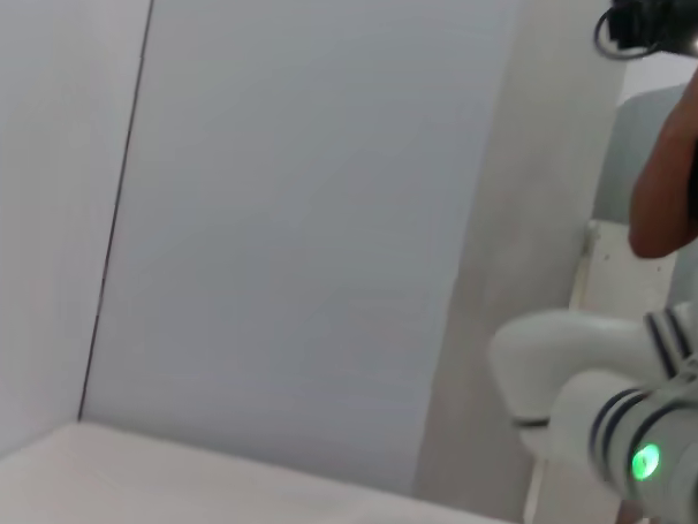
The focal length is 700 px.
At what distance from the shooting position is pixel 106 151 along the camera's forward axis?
0.730m

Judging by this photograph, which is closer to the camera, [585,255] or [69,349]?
[69,349]

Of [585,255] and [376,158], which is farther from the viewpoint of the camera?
[585,255]

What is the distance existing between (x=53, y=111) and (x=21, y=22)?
90mm

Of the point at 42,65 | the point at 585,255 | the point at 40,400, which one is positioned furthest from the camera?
the point at 585,255

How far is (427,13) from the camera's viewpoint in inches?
29.15

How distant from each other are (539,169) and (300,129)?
3.110ft

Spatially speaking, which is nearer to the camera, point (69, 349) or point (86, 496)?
point (86, 496)

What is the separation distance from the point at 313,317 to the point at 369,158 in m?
0.183

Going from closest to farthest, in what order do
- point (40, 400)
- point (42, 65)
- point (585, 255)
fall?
point (42, 65) < point (40, 400) < point (585, 255)

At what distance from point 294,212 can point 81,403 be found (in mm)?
324

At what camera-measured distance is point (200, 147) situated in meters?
0.764

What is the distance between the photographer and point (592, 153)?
1568mm

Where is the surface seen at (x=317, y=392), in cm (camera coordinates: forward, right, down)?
(77.4, -3.5, 14.4)

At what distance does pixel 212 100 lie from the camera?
75.9 centimetres

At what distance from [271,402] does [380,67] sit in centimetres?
38.3

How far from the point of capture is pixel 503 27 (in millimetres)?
738

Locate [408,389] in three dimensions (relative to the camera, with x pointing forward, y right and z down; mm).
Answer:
(770, 65, 140)

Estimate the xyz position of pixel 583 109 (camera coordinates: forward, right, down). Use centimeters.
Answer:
(156.4, 51.5, -33.5)

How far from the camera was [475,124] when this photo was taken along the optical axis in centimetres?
74.8

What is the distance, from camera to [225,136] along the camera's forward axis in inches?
29.98

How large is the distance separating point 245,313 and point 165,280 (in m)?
0.097

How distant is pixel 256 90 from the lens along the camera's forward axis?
756 millimetres
